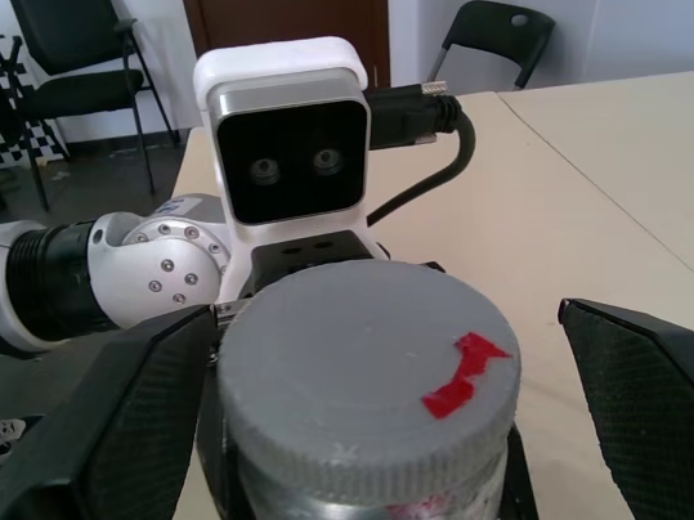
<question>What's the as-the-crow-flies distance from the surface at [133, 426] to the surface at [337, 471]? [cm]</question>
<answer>2.7 centimetres</answer>
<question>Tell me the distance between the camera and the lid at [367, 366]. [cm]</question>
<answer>7.3 centimetres</answer>
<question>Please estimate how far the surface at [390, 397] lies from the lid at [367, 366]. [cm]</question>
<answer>0.6 centimetres</answer>
